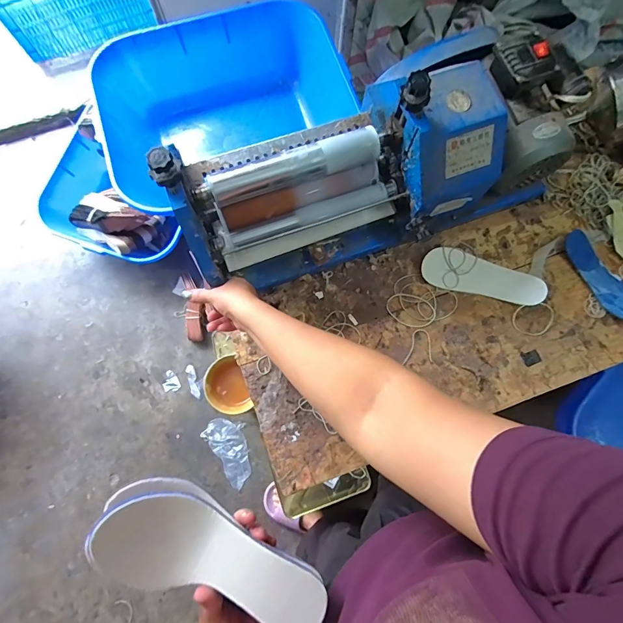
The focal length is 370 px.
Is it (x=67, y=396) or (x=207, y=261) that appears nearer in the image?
(x=207, y=261)

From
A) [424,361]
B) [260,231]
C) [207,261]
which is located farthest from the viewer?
[424,361]

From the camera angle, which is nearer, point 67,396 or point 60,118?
point 67,396

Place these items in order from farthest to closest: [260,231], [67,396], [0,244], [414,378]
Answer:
[0,244], [67,396], [260,231], [414,378]

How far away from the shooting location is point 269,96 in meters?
1.094

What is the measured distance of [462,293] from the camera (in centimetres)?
70.9

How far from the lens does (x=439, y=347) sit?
0.682 m

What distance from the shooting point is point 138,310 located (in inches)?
54.19

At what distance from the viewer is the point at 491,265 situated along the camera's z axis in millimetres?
715

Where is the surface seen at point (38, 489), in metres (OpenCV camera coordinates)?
(-0.926, 0.603, 1.256)

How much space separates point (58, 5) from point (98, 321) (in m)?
1.239

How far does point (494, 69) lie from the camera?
59.5 centimetres

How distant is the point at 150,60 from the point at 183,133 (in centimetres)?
18.4

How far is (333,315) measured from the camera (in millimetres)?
689

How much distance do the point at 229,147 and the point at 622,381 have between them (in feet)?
4.276

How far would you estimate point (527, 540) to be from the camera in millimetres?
193

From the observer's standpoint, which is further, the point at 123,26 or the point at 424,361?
the point at 123,26

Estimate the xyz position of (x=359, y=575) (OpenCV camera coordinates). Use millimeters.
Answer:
(46, 249, 349)

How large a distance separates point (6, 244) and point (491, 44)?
1.700 m

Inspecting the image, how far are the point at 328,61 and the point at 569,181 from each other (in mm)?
641

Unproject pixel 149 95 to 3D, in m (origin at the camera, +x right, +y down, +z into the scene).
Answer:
(-0.446, -0.597, 1.021)

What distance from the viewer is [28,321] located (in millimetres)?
1359

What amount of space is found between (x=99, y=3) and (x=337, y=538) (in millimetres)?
2095
